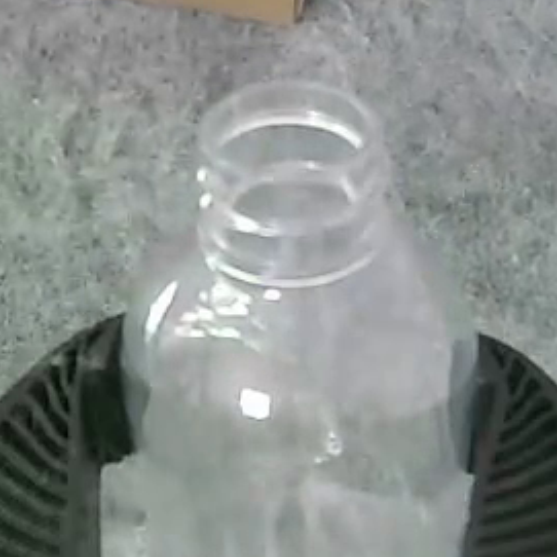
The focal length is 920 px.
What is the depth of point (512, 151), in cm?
25.0
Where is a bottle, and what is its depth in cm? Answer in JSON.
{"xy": [303, 348], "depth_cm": 13.0}
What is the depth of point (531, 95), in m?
0.252
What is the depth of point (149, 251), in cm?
24.3
